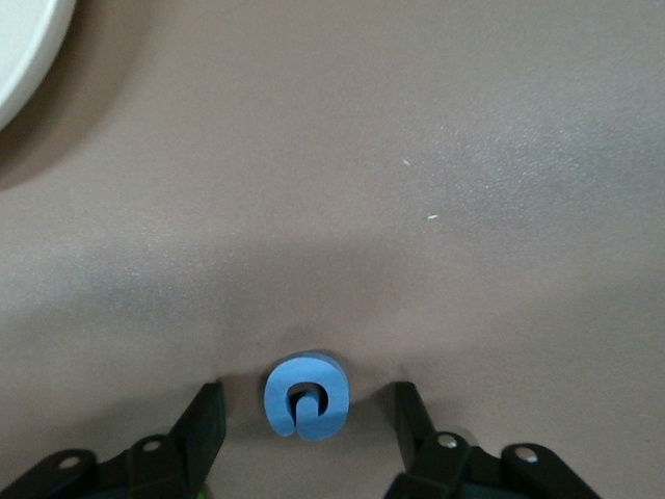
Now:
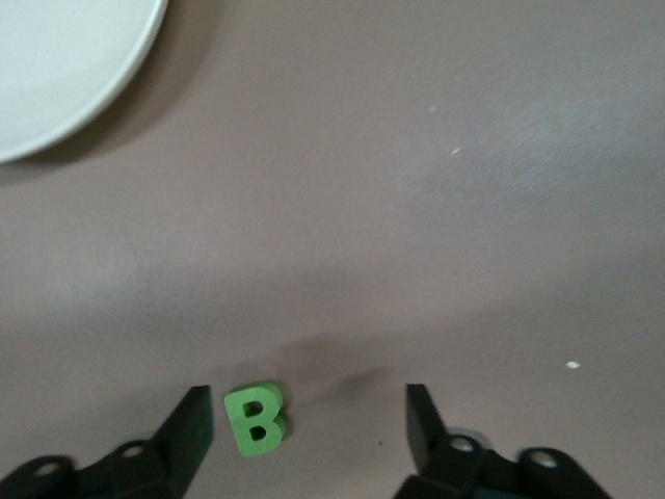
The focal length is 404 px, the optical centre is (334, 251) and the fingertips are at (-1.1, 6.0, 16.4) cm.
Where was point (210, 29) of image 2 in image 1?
[137, 34]
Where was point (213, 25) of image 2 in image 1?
[142, 29]
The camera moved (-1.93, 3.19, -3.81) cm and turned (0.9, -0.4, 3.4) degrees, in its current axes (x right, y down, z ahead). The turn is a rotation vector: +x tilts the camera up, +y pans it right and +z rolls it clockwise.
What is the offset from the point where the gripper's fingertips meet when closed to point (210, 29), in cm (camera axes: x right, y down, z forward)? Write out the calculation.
In image 1: (137, 34)
Lens distortion: small
Without the rotation = (137, 34) rotated by (-0.9, 0.4, -3.4) degrees = (130, 55)
Disparity in x = 130 - 210 = -80 px
Pixels from centre = 130 - 334 = -204 px
Depth = (focal length * move right - pixels from centre * move ahead) / disparity = (404 * (-1.93) - (-204) * (-3.81)) / (-80) = (-779.72 - 777.24) / (-80) = -1556.96 / (-80) = 19.5 cm
Right of the camera = (x - centre x) * depth / focal length = (210 - 334) * 19.5 / 404 = -6.0 cm
Down from the camera = (y - centre y) * depth / focal length = (29 - 251) * 19.5 / 404 = -10.7 cm
From the fingertips = (right, down, depth) - fingertips = (-6.0, -10.7, 19.5) - (-1.1, 6.0, 16.4) = (-4.9, -16.7, 3.1) cm
Would closing now pinch that exact spot? no
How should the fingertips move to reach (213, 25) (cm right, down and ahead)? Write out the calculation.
In image 1: (142, 29)
Lens distortion: small
Without the rotation = (142, 29) rotated by (-0.9, 0.4, -3.4) degrees = (135, 49)
Disparity in x = 135 - 213 = -78 px
Pixels from centre = 135 - 334 = -199 px
Depth = (focal length * move right - pixels from centre * move ahead) / disparity = (404 * (-1.93) - (-199) * (-3.81)) / (-78) = (-779.72 - 758.19) / (-78) = -1537.91 / (-78) = 19.7 cm
Right of the camera ≈ -6.0 cm
Down from the camera ≈ -11.2 cm
From the fingertips = (right, down, depth) - fingertips = (-6.0, -11.2, 19.7) - (-1.1, 6.0, 16.4) = (-4.9, -17.2, 3.3) cm
Would closing now pinch that exact spot? no
